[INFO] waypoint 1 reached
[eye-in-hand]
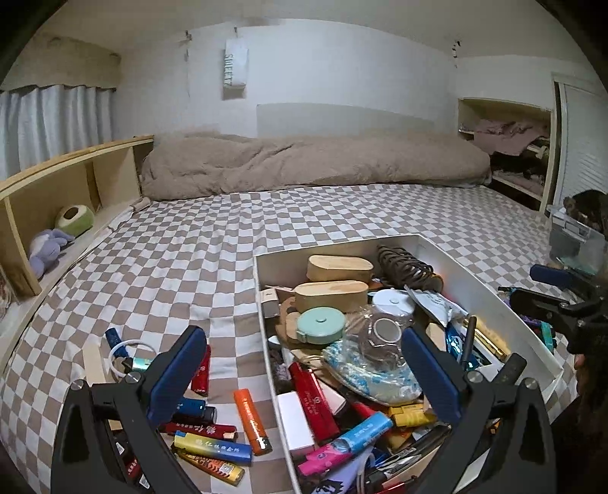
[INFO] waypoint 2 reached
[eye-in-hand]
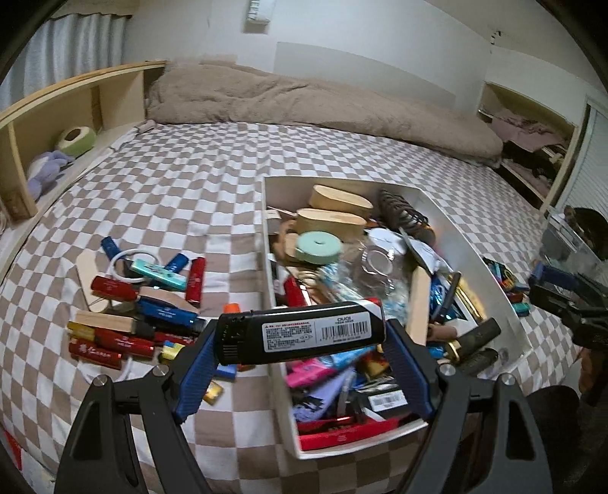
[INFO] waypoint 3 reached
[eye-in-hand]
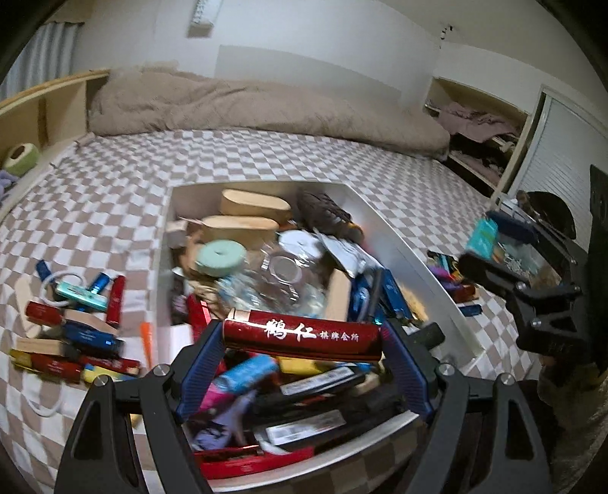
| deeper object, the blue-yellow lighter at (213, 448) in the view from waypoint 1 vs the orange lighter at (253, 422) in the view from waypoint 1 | the orange lighter |
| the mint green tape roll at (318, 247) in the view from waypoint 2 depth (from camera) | 10in |
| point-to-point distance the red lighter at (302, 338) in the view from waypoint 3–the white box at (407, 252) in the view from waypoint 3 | 8in |
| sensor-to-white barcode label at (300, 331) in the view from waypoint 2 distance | 4in |
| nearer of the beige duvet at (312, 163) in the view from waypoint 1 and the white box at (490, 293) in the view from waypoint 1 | the white box |
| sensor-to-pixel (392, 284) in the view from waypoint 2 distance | 9in |
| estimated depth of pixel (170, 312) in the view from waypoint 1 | 14in |
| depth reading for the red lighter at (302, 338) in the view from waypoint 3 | 4in |
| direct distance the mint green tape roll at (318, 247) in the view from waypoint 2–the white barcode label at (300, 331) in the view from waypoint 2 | 6in |
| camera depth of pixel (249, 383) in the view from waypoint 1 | 10in |
